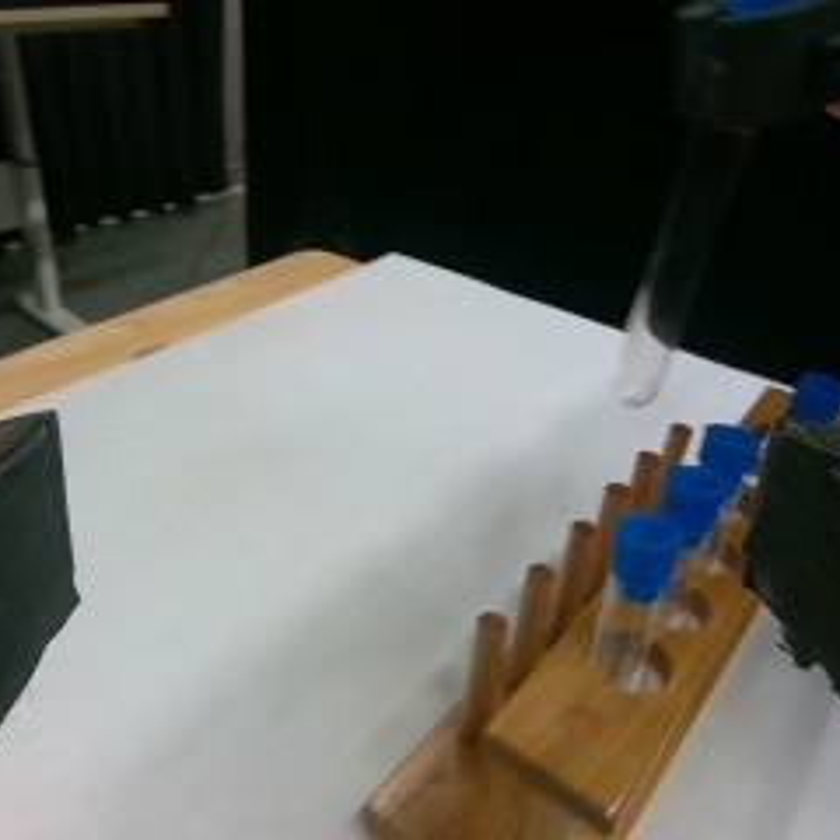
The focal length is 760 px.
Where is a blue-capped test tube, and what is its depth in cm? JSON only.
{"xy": [649, 533], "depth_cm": 19.5}
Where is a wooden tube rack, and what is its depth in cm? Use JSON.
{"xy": [540, 761], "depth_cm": 18.1}
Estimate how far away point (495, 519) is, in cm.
39.0
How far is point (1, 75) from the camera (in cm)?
158.1
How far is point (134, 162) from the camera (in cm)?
245.6
